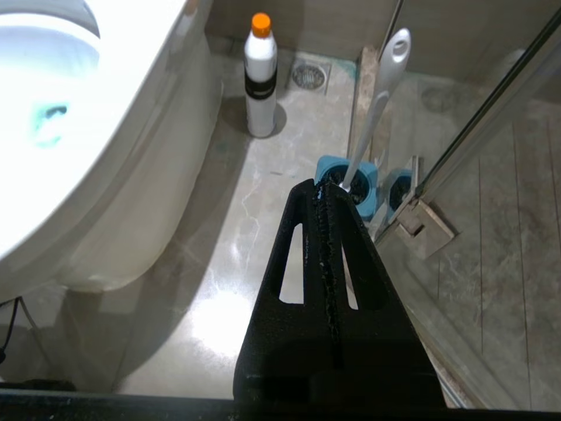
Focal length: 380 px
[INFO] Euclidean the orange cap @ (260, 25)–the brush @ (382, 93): 11.9 inches.
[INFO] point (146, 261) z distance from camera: 27.4 inches.
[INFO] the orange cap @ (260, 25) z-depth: 24.1 inches.
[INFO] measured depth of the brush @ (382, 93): 16.2 inches.
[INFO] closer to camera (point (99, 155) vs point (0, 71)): Point (99, 155).
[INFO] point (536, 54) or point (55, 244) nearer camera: Point (536, 54).
